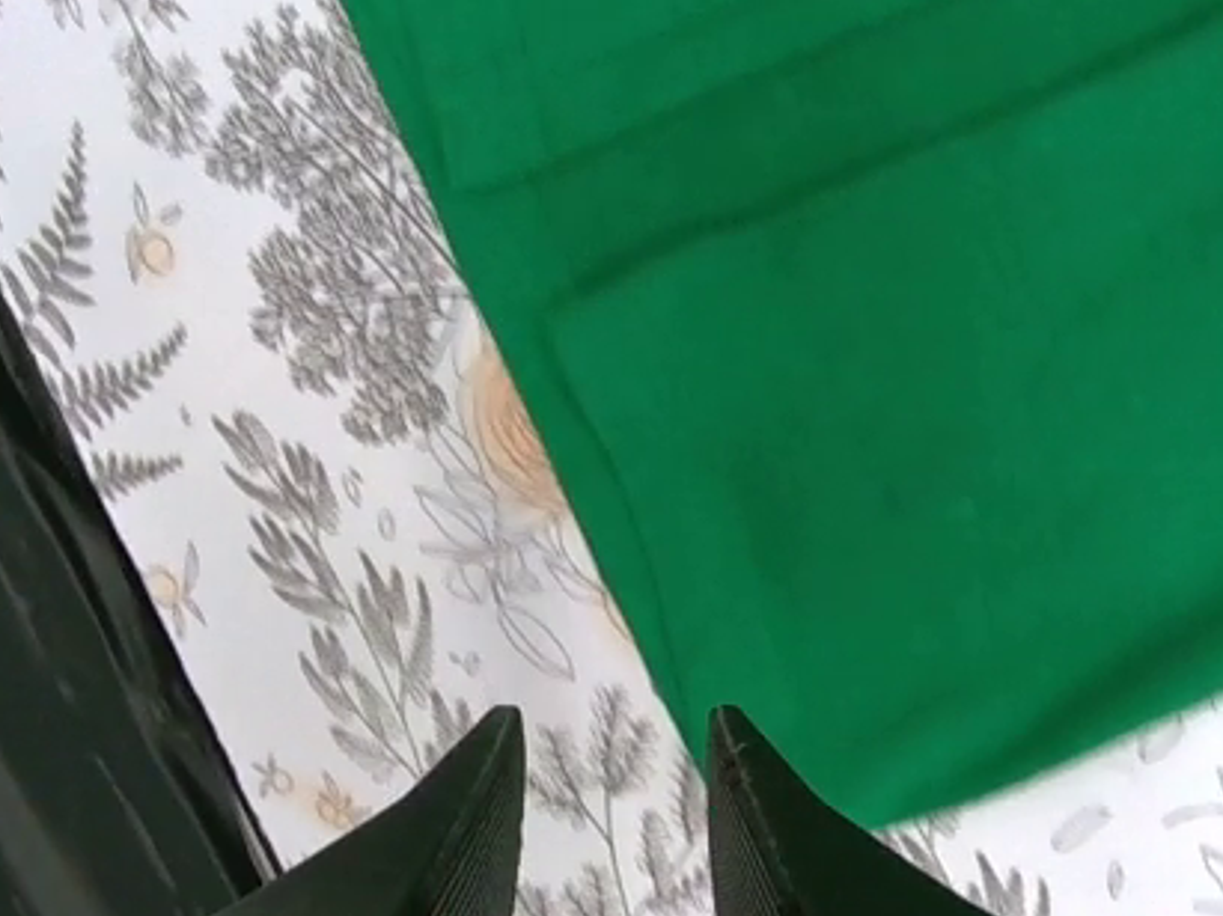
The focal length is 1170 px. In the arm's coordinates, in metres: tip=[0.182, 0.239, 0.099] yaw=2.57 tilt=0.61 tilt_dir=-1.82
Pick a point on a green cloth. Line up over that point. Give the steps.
Green cloth: pixel (1016, 269)
Going straight down, the gripper lands at: (707, 560)
Error right in the image ≈ 0.051 m
Error up in the image ≈ 0.055 m
Image right, in the arm's axes = (cos(yaw), sin(yaw)) = (cos(2.57), sin(2.57)) = (-0.841, 0.541)
Image up, in the arm's axes = (-sin(yaw), cos(yaw)) = (-0.541, -0.841)
Move = error right × image right + error up × image up = 0.051 × (-0.841, 0.541) + 0.055 × (-0.541, -0.841) = (-0.073, -0.019) m
Target = tip + move = (0.182, 0.239) + (-0.073, -0.019) = (0.109, 0.220) m
Distance to move = √((-0.073)² + (-0.019)²) = 0.075 m
Already lined up (within 0.02 m)? 0.075 ≥ 0.02, so no
